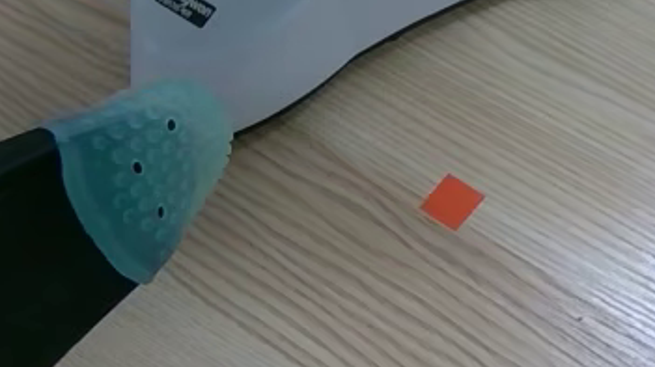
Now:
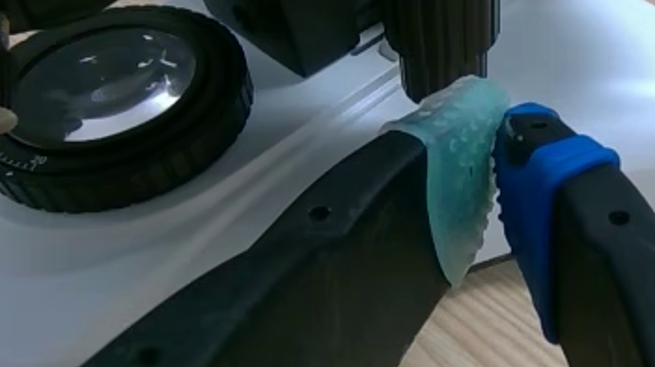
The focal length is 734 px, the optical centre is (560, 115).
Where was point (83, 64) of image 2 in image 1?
out of view
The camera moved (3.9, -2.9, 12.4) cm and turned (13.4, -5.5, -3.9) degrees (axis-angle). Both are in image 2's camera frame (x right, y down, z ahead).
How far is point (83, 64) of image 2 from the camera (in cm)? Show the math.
Match in image 1: out of view, so can't triangulate
Depth ≈ 18.3 cm
